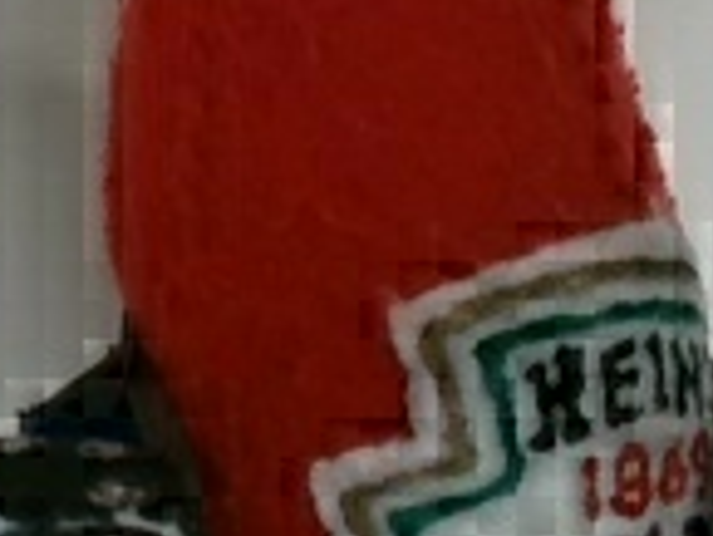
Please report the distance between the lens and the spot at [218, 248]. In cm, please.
12.4
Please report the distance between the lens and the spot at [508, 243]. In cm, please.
12.8
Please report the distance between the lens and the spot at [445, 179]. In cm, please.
12.6
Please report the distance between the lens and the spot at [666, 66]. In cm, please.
24.1
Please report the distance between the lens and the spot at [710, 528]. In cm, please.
14.0
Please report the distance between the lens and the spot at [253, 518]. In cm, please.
12.5
